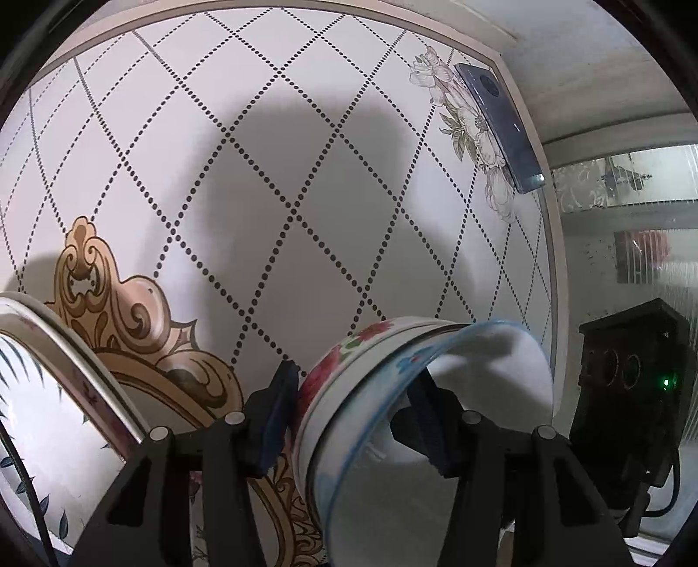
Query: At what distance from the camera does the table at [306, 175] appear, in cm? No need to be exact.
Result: ~14 cm
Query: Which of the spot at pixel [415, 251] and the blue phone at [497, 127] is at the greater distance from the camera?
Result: The blue phone at [497, 127]
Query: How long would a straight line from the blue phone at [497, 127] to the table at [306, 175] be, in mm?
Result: ~207 mm
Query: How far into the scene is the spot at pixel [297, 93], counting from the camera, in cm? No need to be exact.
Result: ~13 cm
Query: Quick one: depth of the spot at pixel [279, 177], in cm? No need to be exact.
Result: ~14 cm
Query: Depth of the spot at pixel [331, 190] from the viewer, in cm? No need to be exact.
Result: ~15 cm
